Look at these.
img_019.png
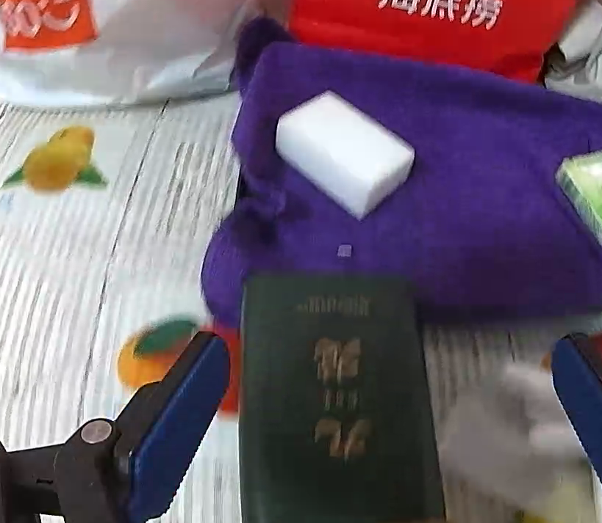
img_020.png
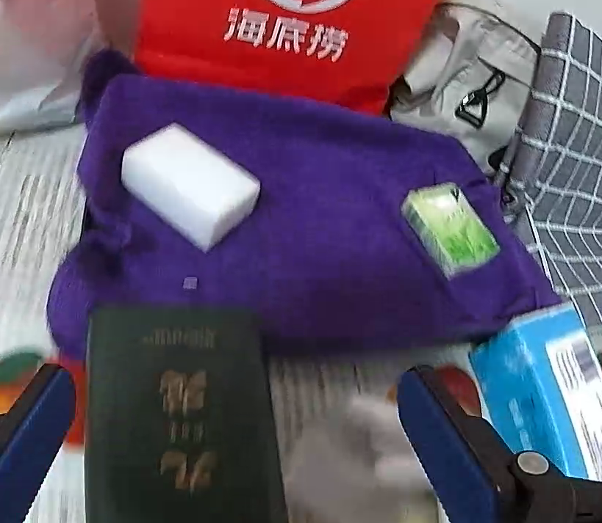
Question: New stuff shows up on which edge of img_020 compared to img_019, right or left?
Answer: Right.

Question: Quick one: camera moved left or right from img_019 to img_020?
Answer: Right.

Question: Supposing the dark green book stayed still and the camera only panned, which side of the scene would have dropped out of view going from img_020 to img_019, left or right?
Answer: Right.

